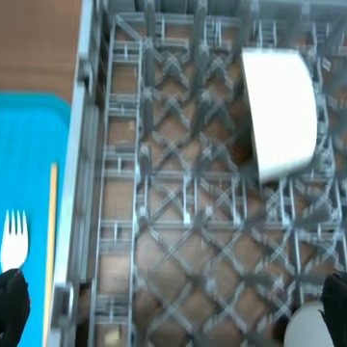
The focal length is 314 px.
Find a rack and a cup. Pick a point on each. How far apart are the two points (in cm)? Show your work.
Rack: at (158, 193), depth ≈ 33.2 cm
Cup: at (279, 110), depth ≈ 23.0 cm
Offset across the image ≈ 11.7 cm
Depth offset = 33.2 - 23.0 = 10.2 cm
Straight-line distance = √(offset across the image² + depth offset²) = √(11.7² + 10.2²) = 15.5 cm
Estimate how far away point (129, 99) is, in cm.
36.2
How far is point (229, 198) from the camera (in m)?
0.333
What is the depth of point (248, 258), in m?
0.323
